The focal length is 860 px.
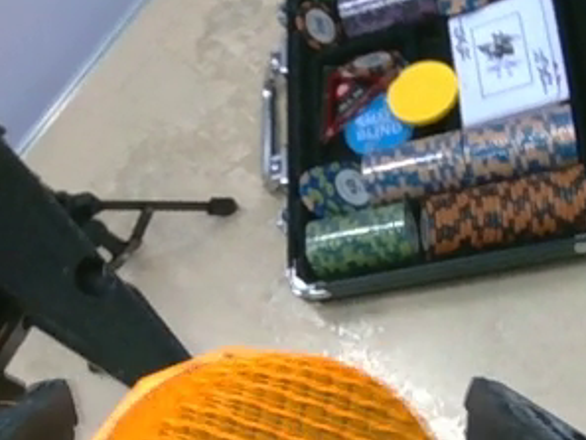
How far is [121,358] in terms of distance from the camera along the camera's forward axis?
0.181 m

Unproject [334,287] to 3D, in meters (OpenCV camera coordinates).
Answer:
(0.027, 0.044, 0.557)

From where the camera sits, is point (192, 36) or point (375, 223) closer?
point (375, 223)

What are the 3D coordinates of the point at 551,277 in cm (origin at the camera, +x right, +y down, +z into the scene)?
(16.1, 3.6, 53.6)

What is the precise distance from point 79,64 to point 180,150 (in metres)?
0.208

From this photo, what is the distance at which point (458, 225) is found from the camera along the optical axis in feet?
1.741

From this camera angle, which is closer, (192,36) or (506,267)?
(506,267)

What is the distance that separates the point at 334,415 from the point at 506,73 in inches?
19.48

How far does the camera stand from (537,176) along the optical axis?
52.7 cm

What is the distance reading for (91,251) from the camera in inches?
6.93

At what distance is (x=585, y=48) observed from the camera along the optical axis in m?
0.558

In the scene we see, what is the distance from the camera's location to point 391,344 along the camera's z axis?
55.8 centimetres

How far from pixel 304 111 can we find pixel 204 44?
0.162 metres

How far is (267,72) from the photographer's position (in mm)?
676

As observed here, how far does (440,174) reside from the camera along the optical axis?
551 millimetres

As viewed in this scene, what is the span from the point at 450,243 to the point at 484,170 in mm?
51

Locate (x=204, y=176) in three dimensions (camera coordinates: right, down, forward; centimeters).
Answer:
(-7.1, -3.3, 68.6)

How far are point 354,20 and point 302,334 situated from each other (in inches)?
9.26

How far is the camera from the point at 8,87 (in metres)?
0.806

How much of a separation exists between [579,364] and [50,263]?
1.344 ft
